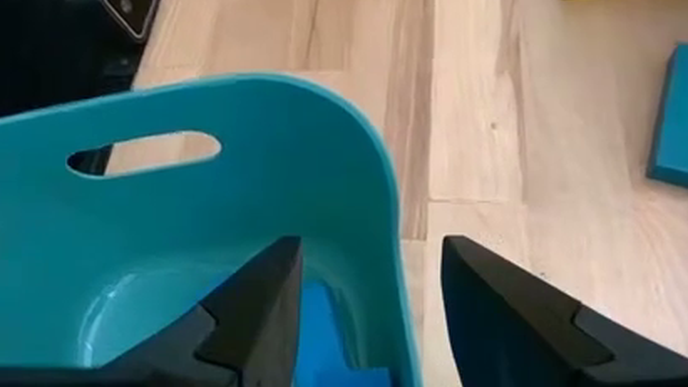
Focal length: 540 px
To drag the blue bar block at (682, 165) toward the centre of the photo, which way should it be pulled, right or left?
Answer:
left
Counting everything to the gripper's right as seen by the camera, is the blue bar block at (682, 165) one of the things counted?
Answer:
yes
